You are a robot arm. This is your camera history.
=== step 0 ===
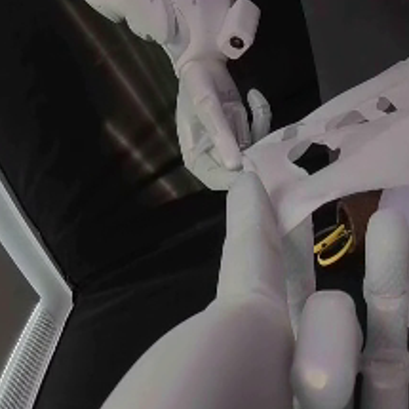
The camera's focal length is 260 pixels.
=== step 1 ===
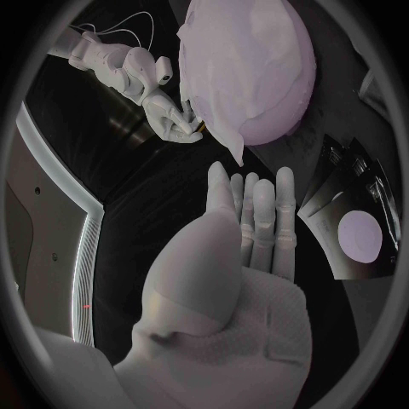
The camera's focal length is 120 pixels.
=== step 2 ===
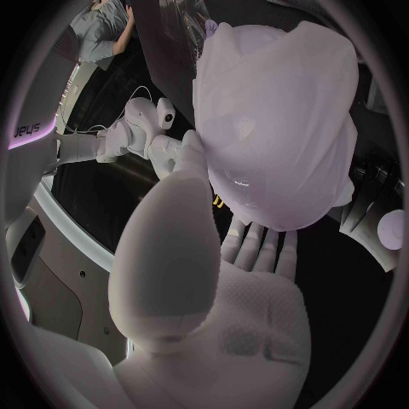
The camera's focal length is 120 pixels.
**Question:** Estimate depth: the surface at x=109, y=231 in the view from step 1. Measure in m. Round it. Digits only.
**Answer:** 1.0

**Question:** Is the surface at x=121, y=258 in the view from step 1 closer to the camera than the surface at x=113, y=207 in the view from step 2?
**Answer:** Yes

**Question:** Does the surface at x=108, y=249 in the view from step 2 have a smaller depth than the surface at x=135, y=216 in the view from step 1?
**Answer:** No

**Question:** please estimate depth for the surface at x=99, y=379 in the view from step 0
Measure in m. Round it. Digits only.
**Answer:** 1.0

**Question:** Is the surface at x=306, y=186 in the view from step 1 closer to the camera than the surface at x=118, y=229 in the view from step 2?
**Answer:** Yes

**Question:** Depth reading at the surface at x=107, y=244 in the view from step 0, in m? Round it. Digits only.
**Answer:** 1.5

